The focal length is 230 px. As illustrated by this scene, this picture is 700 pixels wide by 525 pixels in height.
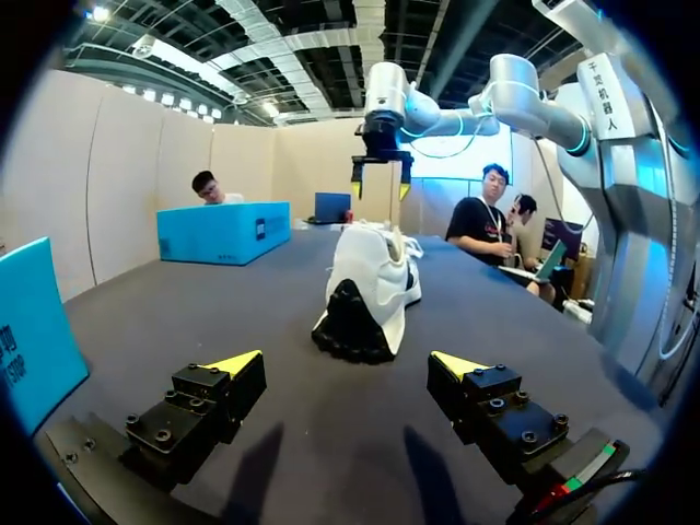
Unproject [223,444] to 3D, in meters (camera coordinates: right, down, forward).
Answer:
(-0.082, 0.116, 0.102)

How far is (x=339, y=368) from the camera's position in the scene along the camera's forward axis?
19.8cm

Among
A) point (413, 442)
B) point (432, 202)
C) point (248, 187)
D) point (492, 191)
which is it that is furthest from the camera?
point (248, 187)

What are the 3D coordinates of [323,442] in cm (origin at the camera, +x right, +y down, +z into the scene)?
(-1.6, 11.4, 11.9)

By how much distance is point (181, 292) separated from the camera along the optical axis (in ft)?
1.058

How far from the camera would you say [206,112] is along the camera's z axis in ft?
12.755

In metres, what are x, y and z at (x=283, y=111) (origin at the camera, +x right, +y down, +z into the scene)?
(-1.612, -3.938, 4.683)

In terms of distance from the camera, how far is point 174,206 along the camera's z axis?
165.5 cm

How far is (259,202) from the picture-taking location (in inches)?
21.39

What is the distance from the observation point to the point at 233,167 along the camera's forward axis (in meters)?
2.242

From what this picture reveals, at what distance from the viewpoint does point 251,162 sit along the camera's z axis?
239.0 cm

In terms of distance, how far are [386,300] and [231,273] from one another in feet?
1.185

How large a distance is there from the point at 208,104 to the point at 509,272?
6569mm

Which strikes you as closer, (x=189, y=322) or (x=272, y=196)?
(x=189, y=322)

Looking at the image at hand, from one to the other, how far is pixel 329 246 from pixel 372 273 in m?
0.554

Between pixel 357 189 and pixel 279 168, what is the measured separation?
252.2cm

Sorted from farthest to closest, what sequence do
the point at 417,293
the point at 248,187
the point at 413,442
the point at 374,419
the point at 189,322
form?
the point at 248,187 > the point at 417,293 > the point at 189,322 > the point at 374,419 > the point at 413,442

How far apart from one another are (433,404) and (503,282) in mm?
415

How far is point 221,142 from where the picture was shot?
2036mm

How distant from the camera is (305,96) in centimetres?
400.5

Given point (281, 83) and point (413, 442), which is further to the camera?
point (281, 83)

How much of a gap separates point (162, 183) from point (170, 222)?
5.401 ft
